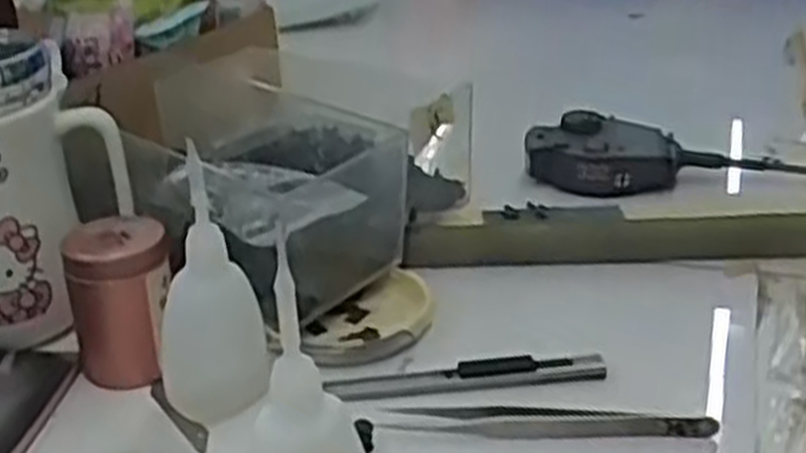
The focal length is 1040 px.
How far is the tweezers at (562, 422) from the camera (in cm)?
40.6
